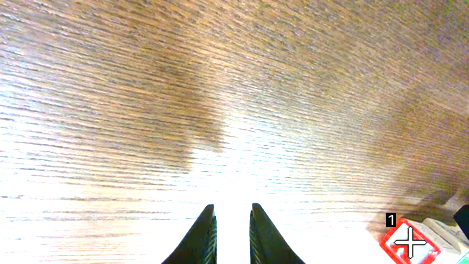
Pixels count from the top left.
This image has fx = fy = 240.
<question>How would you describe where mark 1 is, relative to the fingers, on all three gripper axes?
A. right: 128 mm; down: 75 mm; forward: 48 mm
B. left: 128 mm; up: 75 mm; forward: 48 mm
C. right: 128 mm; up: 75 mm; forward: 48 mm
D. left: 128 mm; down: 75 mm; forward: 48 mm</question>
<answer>A</answer>
